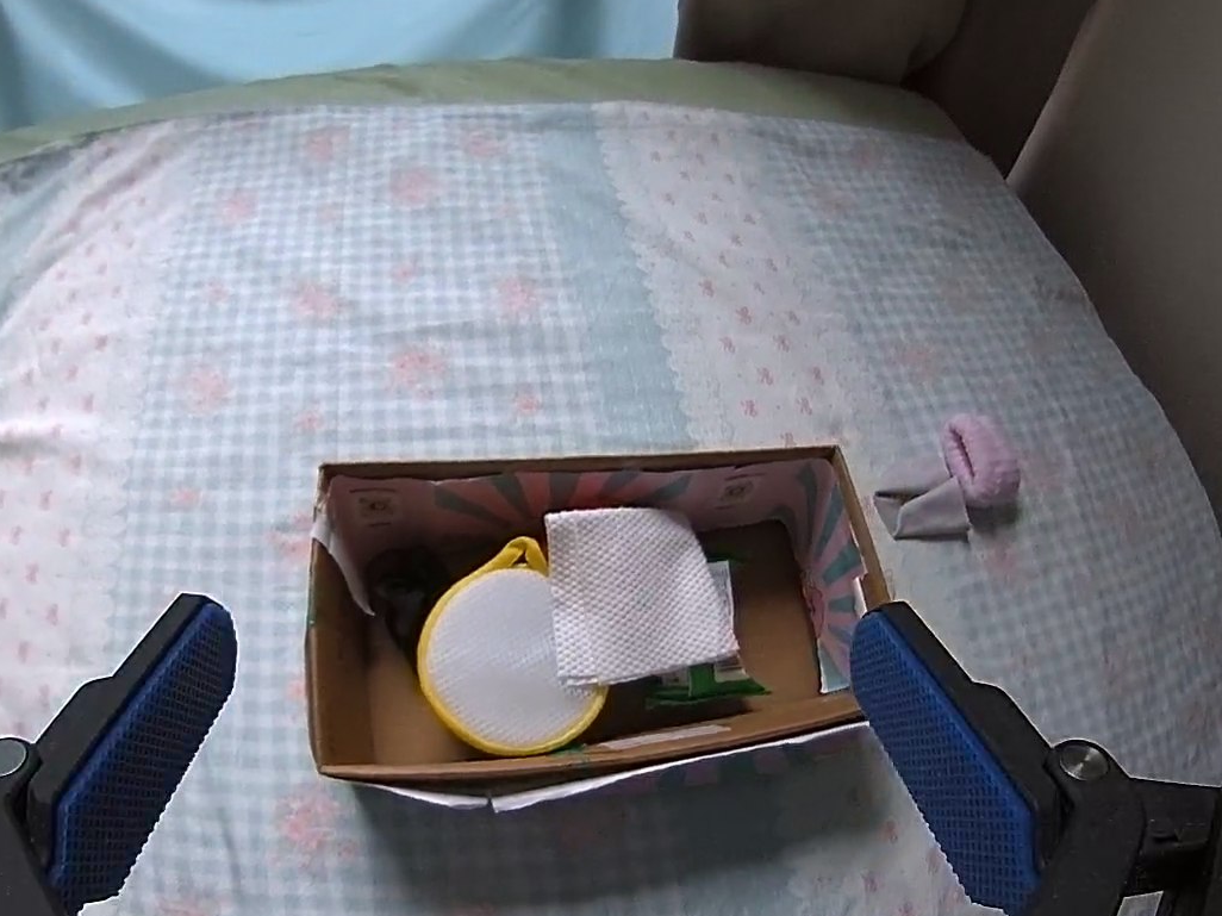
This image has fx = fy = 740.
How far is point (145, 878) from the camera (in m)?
0.33
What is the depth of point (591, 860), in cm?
37.4
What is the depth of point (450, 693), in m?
0.36
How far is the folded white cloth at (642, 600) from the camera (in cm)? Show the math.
True span ≈ 9.8 cm
Opposite edges: (635, 508), (648, 676)
Apparent span = √((648 - 635)² + (676 - 508)²) = 169 px
Depth = focal length · true span / apparent span = 740 · 9.8 / 169 = 42.9 cm
